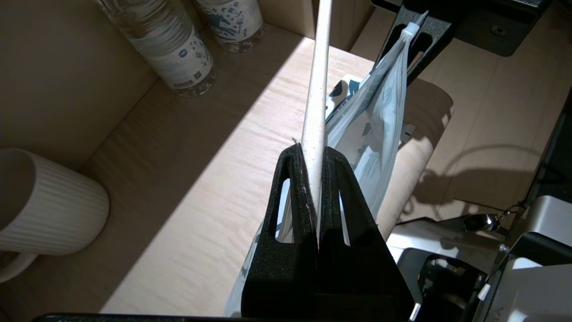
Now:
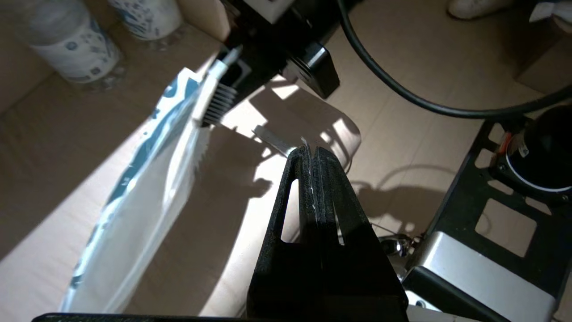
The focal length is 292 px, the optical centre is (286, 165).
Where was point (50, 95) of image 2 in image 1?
[154, 105]
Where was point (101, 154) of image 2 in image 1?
[210, 150]
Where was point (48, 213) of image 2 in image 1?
[175, 208]
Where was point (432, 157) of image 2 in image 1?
[486, 136]
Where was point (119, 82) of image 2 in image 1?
[212, 85]
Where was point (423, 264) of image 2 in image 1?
[534, 229]
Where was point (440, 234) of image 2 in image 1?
[547, 198]
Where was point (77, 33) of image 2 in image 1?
[188, 41]
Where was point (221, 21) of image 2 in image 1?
[304, 14]
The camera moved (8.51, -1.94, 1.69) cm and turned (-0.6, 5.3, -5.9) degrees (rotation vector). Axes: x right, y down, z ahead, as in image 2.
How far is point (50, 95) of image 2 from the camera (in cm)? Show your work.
Same point in image 1: (154, 105)
Lens distortion: small
With the camera's turn undone = (154, 105) rotated by (0.6, -5.3, 5.9) degrees = (127, 84)
Shift in x = 127 - 50 = 77 px
Pixels from centre = 127 - 286 = -159 px
Depth = (focal length · move right - pixels from centre · move ahead) / shift = (292 · 8.51 - (-159) · 1.69) / 77 = (2484.92 - (-268.71)) / 77 = 2753.63 / 77 = 35.8 cm
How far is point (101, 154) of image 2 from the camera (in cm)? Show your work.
Same point in image 1: (210, 150)
Lens distortion: small
With the camera's turn undone = (210, 150) rotated by (0.6, -5.3, 5.9) degrees = (183, 137)
Shift in x = 183 - 101 = 82 px
Pixels from centre = 183 - 286 = -103 px
Depth = (focal length · move right - pixels from centre · move ahead) / shift = (292 · 8.51 - (-103) · 1.69) / 82 = (2484.92 - (-174.07)) / 82 = 2658.99 / 82 = 32.4 cm
